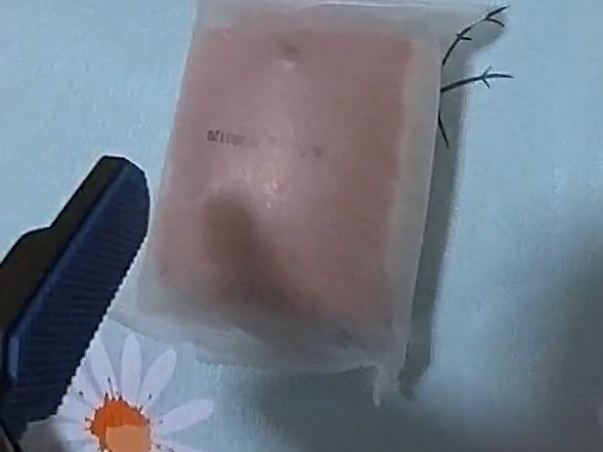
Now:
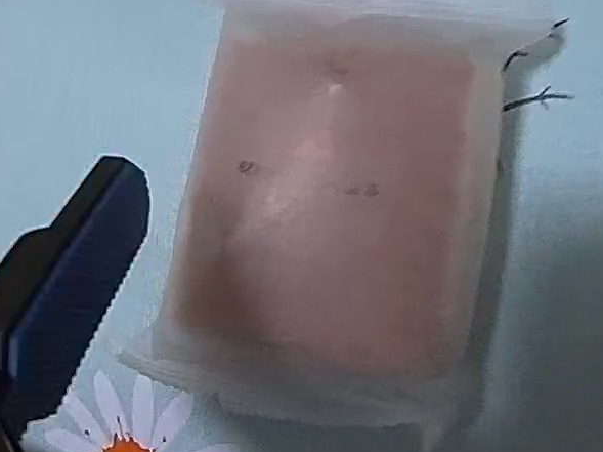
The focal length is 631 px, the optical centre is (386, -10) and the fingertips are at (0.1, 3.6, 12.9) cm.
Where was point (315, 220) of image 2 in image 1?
[273, 180]
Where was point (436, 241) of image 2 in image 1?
[379, 199]
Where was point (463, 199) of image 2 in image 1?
[402, 162]
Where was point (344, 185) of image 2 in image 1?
[297, 149]
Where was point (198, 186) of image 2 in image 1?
[175, 153]
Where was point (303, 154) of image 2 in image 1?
[261, 122]
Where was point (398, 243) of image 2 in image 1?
[345, 200]
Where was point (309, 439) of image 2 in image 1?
[276, 386]
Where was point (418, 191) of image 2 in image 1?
[362, 154]
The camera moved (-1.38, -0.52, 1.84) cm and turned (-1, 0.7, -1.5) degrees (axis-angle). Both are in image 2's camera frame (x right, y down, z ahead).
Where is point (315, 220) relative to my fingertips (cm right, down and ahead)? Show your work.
In image 1: (273, 180)
Lens distortion: significant, but it mostly cancels in the depth
Corrected for the turn = (273, 180) rotated by (1, -0.7, 1.5) degrees = (261, 165)
Shift in y = 165 - 220 = -55 px
Pixels from centre = 165 - (-10) = 175 px
Depth = (focal length * move down - pixels from centre * move ahead) / shift = (631 * (-0.52) - 175 * 1.84) / (-55) = (-328.12 - 322) / (-55) = -650.12 / (-55) = 11.8 cm
Right of the camera ≈ -1.4 cm
Down from the camera ≈ 4.5 cm
Offset = (right, down, depth) - fingertips = (-1.4, 4.5, 11.8) - (0.1, 3.6, 12.9) = (-1.5, 0.9, -1.1) cm
Between the fingers? yes
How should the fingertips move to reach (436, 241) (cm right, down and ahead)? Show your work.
In image 1: (379, 199)
Lens distortion: significant, but it mostly cancels in the depth
Corrected for the turn = (379, 199) rotated by (1, -0.7, 1.5) degrees = (366, 187)
Shift in x = 366 - 436 = -70 px
Pixels from centre = 366 - 386 = -20 px
Depth = (focal length * move right - pixels from centre * move ahead) / shift = (631 * (-1.38) - (-20) * 1.84) / (-70) = (-870.78 - (-36.8)) / (-70) = -833.98 / (-70) = 11.9 cm
Right of the camera ≈ 1.0 cm
Down from the camera ≈ 5.0 cm
Offset = (right, down, depth) - fingertips = (1.0, 5.0, 11.9) - (0.1, 3.6, 12.9) = (0.9, 1.4, -1.0) cm
Between the fingers? maybe
